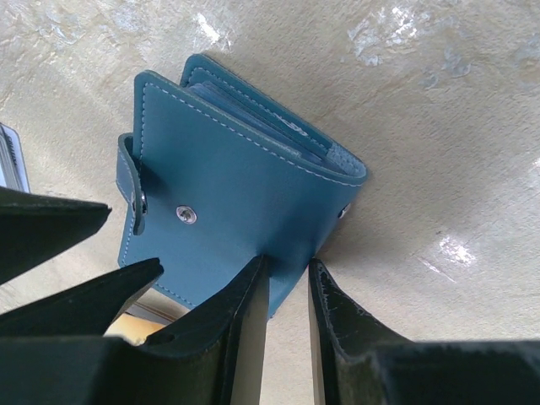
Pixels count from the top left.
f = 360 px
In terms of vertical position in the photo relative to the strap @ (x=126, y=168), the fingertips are further down.
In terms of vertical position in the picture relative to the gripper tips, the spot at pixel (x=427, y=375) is further down.
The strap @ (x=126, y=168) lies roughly 7.1cm from the fingertips.
